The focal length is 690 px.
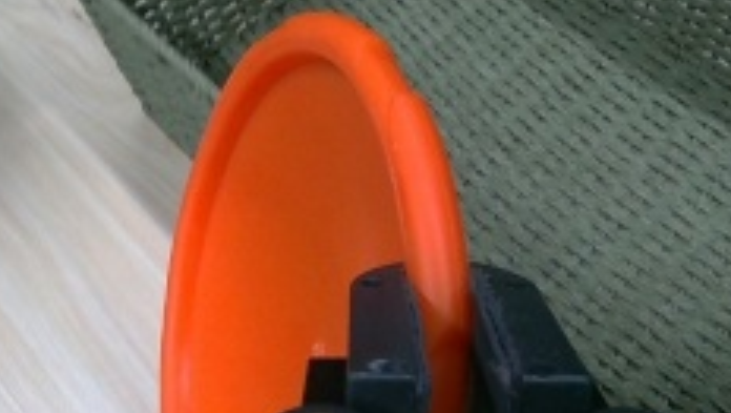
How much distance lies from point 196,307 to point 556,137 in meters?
0.252

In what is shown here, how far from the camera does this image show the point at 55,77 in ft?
1.580

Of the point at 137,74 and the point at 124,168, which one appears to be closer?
the point at 137,74

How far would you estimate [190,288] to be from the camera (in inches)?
9.25

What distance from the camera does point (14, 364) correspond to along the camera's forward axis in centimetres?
37.5

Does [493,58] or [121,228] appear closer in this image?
[121,228]

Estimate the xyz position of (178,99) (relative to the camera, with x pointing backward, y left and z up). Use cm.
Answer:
(-35.1, 9.4, 5.3)

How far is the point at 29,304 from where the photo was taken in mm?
393

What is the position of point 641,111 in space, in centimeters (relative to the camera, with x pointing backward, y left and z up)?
(-40.7, -16.2, 5.5)

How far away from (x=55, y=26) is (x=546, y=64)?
348 mm

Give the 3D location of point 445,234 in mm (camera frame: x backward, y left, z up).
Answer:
(-93, -11, -4)

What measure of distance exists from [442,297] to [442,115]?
1.121 ft

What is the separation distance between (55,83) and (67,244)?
132mm

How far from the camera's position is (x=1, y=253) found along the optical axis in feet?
1.356

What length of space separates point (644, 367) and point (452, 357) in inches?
11.03

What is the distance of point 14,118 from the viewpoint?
1.534 feet

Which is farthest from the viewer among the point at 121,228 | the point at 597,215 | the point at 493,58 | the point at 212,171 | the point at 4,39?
the point at 4,39

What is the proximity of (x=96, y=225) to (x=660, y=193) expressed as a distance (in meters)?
0.328

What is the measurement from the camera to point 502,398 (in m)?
0.073

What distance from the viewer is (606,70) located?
426 millimetres

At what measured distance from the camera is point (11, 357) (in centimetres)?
37.8

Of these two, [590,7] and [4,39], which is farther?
[4,39]

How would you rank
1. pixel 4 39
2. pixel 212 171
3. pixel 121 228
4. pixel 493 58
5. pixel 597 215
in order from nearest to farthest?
1. pixel 212 171
2. pixel 597 215
3. pixel 121 228
4. pixel 493 58
5. pixel 4 39
